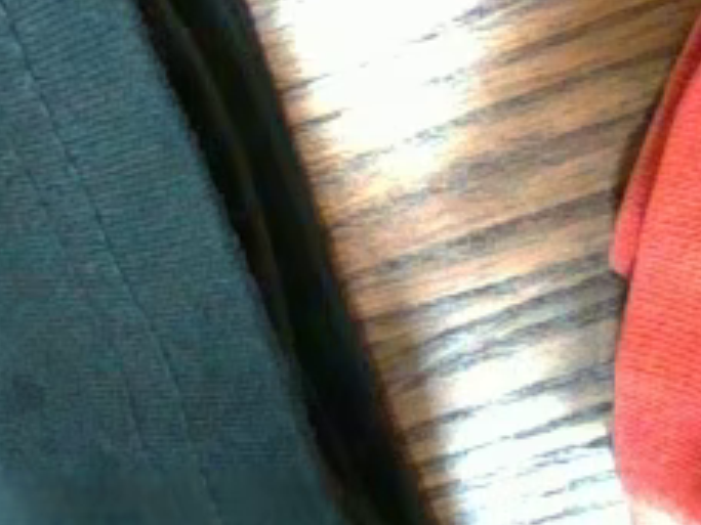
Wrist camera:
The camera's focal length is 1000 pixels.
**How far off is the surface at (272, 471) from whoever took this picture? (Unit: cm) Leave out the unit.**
12.2

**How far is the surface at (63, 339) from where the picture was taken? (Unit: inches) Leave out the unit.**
4.7

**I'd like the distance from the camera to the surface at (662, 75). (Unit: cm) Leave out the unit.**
10.5

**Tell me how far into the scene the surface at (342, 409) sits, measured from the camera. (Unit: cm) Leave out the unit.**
12.2

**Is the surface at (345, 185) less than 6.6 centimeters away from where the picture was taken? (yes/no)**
No.

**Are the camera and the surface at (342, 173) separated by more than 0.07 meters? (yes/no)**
Yes.

